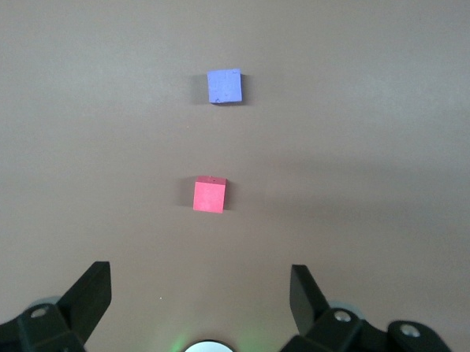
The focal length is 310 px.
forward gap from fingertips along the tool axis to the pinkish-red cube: 17.5 in
